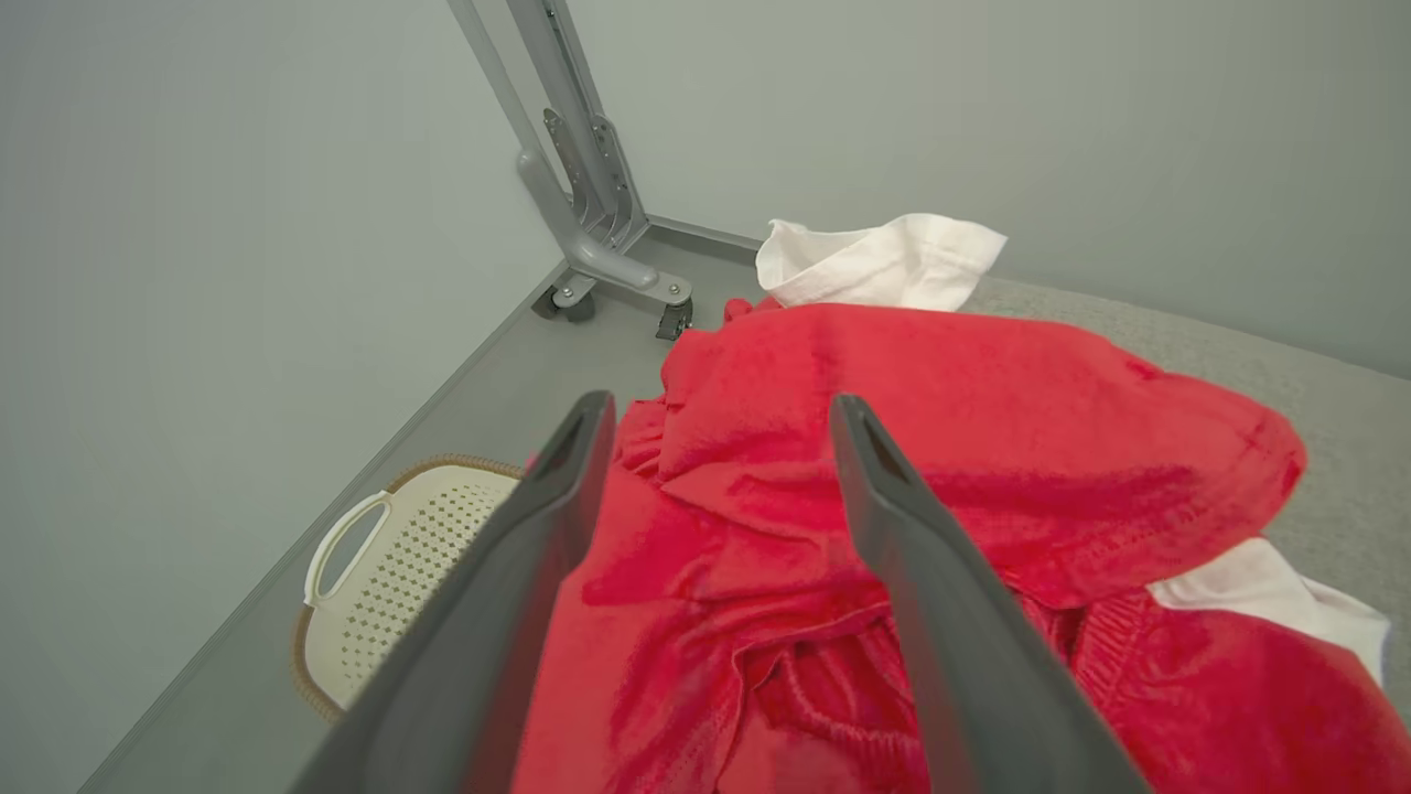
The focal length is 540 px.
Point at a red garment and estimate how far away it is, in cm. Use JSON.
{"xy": [1109, 467], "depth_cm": 14.3}
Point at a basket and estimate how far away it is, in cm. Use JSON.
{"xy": [443, 497], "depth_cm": 55.4}
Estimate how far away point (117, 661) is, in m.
0.47
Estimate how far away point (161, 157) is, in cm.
39.6
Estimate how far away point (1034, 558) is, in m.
0.16
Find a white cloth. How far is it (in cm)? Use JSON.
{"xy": [913, 263], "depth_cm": 20.6}
